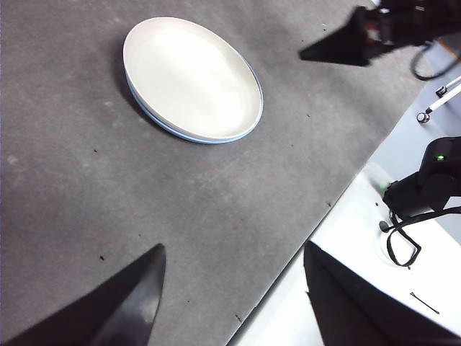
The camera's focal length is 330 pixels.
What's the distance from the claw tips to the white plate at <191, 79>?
0.403 meters
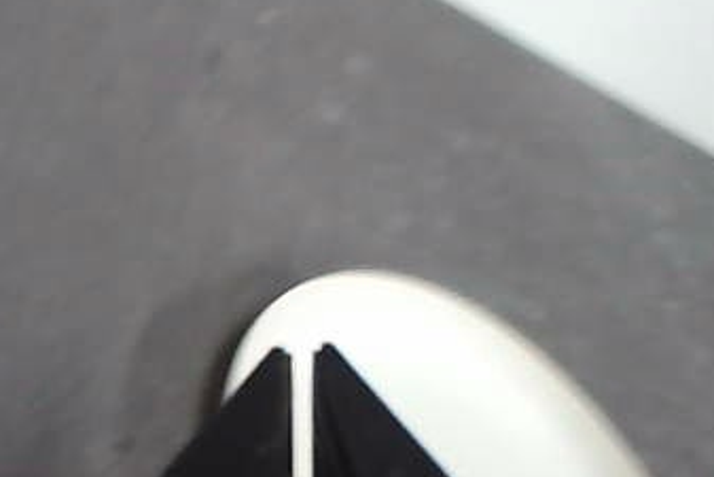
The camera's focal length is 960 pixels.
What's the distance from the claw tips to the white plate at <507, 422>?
0.310 meters
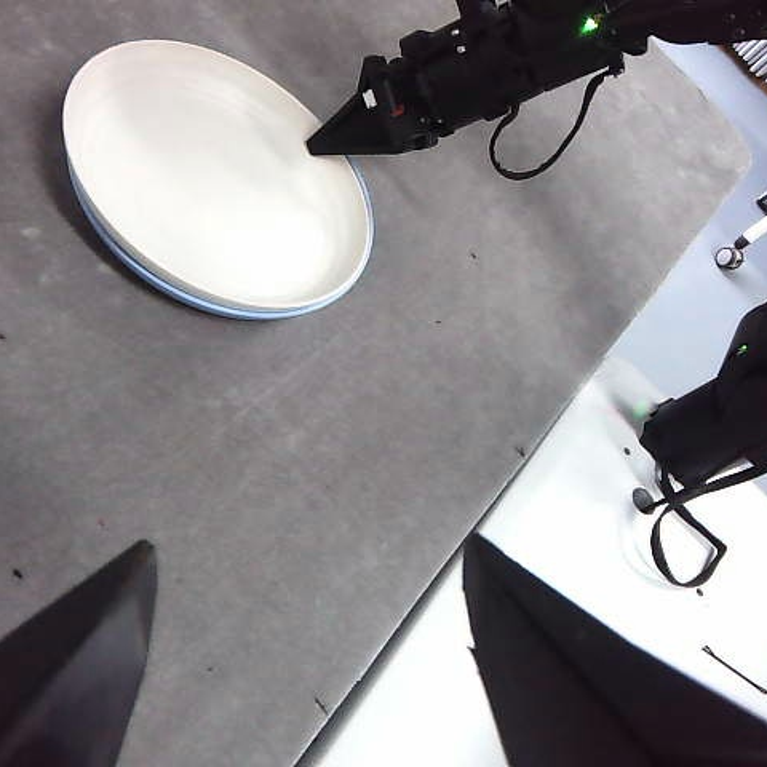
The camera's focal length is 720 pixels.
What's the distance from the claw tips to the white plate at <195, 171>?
0.401 meters
